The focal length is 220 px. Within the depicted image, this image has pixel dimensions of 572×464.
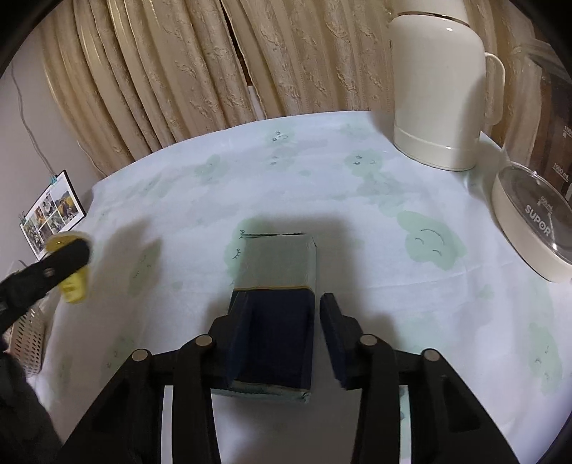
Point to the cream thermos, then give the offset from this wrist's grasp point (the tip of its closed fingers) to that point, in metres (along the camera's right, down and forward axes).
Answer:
(438, 89), offset (0.154, -0.190, 0.009)

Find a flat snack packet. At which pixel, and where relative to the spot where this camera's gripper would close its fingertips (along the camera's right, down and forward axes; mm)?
(275, 286), offset (-6, -11, -5)

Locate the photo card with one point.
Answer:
(54, 211)

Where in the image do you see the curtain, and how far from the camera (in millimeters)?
[179,71], 587 millimeters

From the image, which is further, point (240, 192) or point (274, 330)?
point (240, 192)

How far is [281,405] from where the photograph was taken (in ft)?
0.323

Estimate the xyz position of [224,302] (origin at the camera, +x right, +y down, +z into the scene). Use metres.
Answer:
(-0.044, 0.045, 0.154)

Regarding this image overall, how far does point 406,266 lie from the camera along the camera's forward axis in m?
0.138

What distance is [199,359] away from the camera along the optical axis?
6.7 centimetres

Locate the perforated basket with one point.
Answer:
(30, 336)

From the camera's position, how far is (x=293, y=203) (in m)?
0.208

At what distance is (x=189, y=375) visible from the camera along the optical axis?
5.8 centimetres

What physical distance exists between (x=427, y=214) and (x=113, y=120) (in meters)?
1.153

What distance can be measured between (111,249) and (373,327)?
32.9 cm

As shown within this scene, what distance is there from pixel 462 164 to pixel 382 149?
0.355 ft

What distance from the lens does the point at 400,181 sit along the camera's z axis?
0.648 ft

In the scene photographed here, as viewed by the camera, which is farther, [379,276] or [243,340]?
[379,276]

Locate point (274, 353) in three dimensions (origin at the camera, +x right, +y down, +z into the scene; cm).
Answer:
(-0.5, 5.5, 9.8)

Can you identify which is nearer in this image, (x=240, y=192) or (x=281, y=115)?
(x=240, y=192)

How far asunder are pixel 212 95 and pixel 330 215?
713mm

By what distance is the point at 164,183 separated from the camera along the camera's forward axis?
0.321 m

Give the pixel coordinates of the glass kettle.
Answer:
[533, 221]

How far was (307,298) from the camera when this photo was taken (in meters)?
0.115
